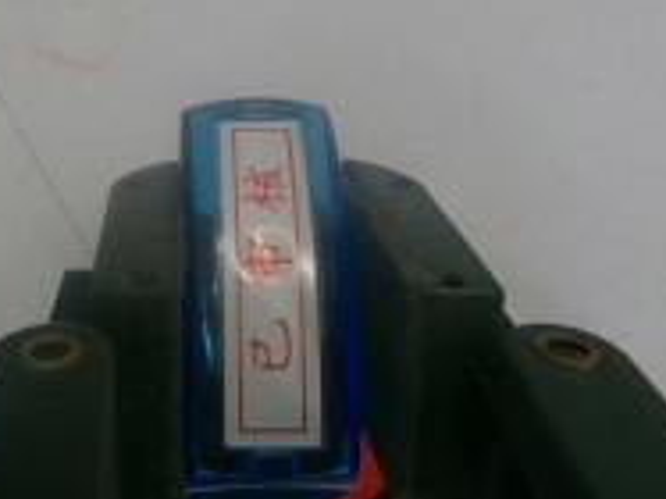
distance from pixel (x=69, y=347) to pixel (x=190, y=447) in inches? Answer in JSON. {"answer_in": 0.9}
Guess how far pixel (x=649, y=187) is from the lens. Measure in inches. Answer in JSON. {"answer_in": 7.5}
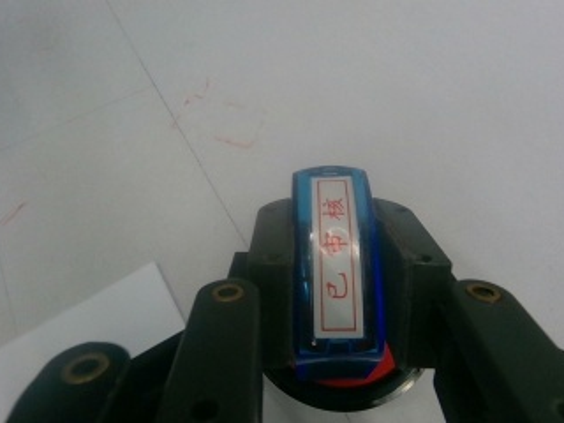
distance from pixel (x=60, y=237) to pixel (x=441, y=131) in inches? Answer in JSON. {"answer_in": 7.0}
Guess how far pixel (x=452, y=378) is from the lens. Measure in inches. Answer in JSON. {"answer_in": 2.6}
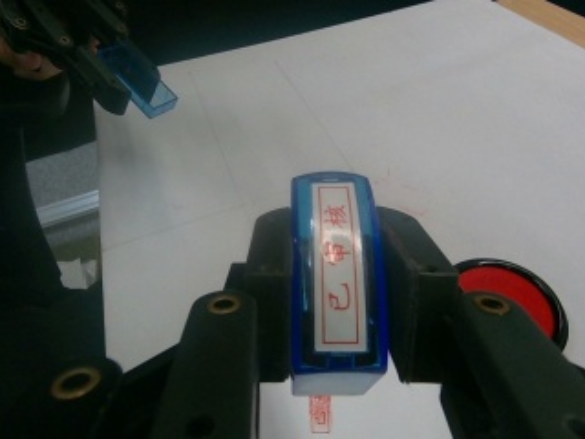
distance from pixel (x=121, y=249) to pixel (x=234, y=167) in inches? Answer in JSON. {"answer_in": 4.3}
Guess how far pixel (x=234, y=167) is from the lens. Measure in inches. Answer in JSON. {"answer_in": 13.2}
